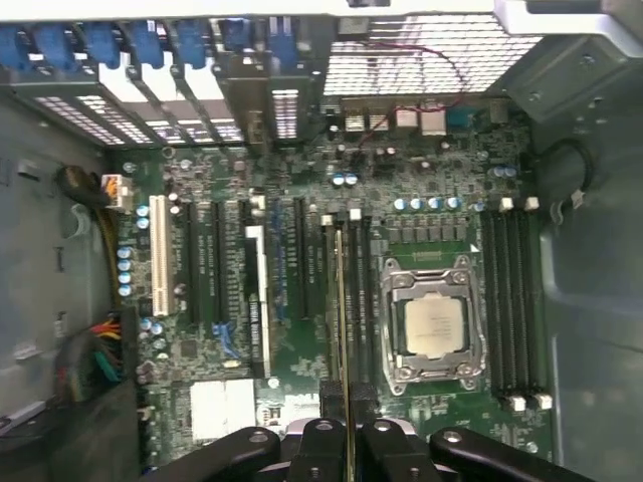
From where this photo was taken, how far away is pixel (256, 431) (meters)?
Approx. 0.109 meters
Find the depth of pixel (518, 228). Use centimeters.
Approx. 30.9 centimeters
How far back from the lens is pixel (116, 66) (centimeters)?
Approx. 18.8 centimeters
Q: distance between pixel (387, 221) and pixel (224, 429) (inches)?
Approx. 7.6 inches
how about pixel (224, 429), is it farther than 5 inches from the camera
Yep
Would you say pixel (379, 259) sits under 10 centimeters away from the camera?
Nope
